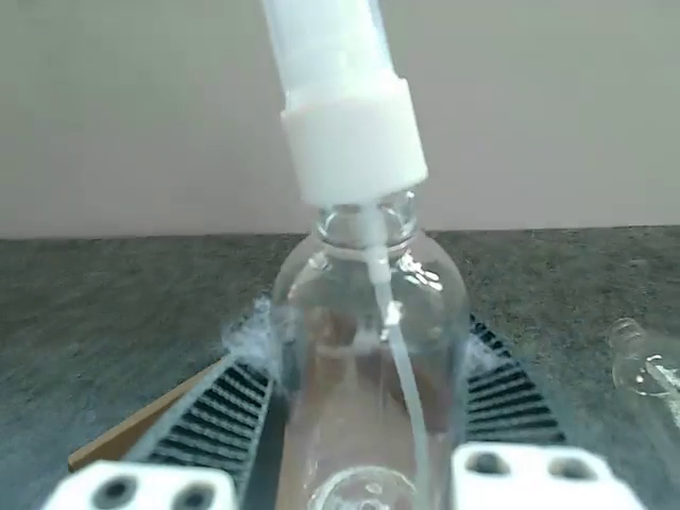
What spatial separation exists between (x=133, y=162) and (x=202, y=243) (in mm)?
82

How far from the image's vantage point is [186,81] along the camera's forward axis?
1.045 ft

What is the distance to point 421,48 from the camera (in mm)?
288

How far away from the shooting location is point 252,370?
0.106 metres

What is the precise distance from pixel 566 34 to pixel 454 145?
89mm

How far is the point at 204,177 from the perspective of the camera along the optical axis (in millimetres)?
365

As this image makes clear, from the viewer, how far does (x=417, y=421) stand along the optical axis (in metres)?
0.106

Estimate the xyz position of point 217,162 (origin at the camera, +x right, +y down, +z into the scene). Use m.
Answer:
(-0.090, -0.068, 0.355)

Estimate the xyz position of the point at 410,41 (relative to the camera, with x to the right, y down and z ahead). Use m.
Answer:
(0.043, -0.126, 0.286)

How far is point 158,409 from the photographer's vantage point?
0.230 meters

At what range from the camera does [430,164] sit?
33.6cm

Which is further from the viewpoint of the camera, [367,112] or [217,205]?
[217,205]

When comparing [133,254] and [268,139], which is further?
[133,254]

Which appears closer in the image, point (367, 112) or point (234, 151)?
point (367, 112)

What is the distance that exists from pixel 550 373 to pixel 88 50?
34.7 cm

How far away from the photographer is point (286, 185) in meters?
0.361

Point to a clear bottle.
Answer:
(352, 329)

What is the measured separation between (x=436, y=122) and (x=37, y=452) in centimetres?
30.7
